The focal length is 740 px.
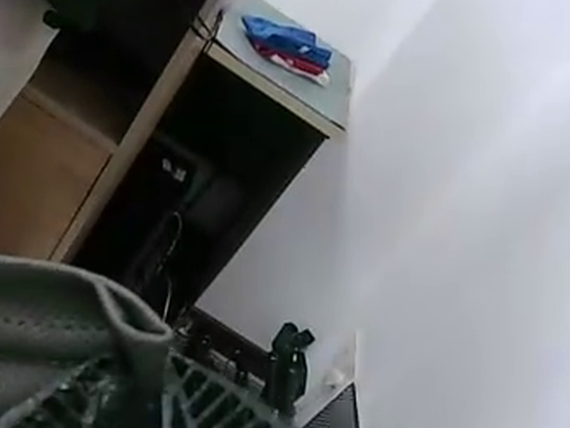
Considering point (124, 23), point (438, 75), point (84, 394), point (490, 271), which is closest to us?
point (84, 394)

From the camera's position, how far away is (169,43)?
986 millimetres

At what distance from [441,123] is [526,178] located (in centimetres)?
22.5

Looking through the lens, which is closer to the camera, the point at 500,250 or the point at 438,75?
the point at 500,250

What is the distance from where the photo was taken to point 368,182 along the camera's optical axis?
1.421 meters

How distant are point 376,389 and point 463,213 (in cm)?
32.8

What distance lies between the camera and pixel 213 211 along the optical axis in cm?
139.8

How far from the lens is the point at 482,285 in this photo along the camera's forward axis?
1.135m

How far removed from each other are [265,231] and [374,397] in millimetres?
394

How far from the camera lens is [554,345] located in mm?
938

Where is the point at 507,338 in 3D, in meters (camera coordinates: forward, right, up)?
(1.021, 0.289, -0.165)

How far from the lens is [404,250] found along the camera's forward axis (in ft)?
4.617

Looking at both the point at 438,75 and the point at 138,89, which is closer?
the point at 138,89

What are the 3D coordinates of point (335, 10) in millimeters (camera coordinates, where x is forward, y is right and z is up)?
(1433, 93, 382)

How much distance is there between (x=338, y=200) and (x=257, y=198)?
0.163 m

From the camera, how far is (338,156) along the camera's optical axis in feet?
4.616

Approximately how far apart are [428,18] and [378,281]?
0.491 m

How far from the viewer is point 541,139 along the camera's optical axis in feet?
3.940

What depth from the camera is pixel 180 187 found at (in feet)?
4.434

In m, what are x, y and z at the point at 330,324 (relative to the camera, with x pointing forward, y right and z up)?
(1.512, 0.091, -0.222)

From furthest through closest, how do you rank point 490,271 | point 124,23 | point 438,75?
point 438,75
point 490,271
point 124,23

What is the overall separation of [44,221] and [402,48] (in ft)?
2.580

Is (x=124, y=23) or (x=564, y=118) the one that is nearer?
(x=124, y=23)
